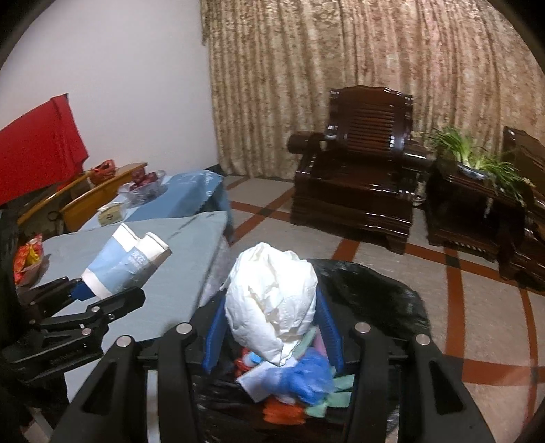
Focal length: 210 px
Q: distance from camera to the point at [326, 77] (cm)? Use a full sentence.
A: The depth of the point at [326, 77] is 154.4 cm.
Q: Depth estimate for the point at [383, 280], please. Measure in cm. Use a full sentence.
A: In camera coordinates, the point at [383, 280] has a depth of 29.1 cm.
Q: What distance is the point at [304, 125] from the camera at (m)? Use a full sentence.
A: The point at [304, 125] has a depth from the camera of 1.958 m.
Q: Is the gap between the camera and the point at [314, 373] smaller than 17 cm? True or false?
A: false
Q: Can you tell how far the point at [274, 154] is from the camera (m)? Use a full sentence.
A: The point at [274, 154] has a depth from the camera of 2.283 m.
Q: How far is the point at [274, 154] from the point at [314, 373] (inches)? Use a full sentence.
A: From the point at [274, 154] to the point at [314, 373] it is 88.9 in.
